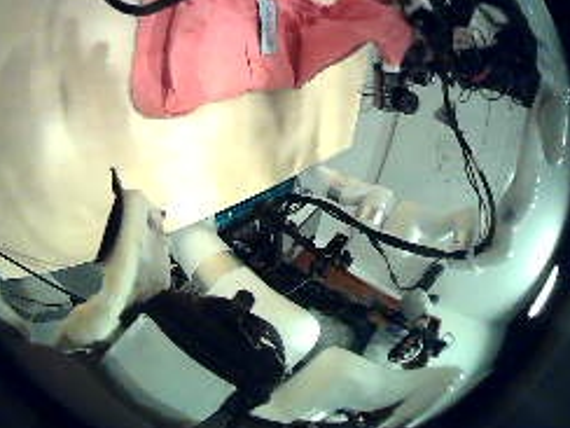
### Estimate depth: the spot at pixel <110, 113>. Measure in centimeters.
11.3 centimetres

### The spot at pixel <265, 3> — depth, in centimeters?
12.9 centimetres

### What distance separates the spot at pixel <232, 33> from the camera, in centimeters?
13.4 centimetres

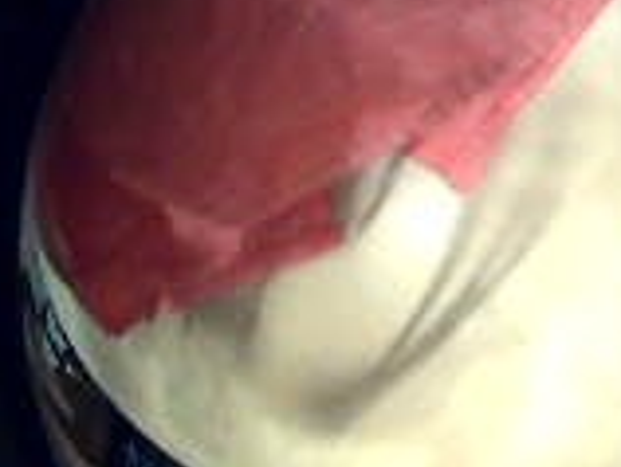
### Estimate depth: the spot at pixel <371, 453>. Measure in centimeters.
14.9 centimetres

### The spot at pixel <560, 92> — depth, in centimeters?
7.1 centimetres

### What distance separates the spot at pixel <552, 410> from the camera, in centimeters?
10.6 centimetres

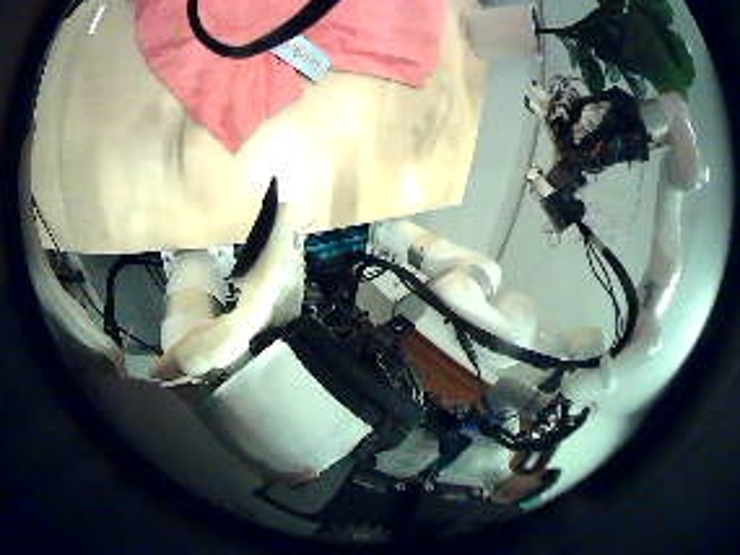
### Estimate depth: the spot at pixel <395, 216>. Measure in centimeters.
48.1 centimetres

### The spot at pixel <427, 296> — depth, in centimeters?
35.3 centimetres

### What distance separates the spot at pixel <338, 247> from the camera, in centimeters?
48.8 centimetres

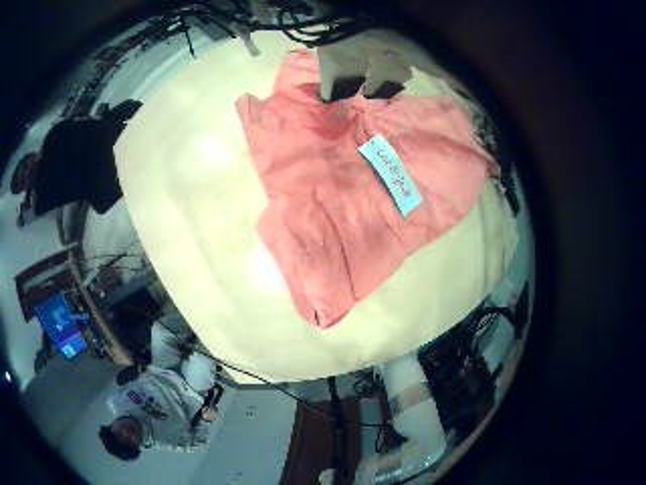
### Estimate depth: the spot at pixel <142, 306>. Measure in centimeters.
138.2 centimetres

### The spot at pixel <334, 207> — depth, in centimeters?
15.0 centimetres

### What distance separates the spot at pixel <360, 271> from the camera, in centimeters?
16.2 centimetres

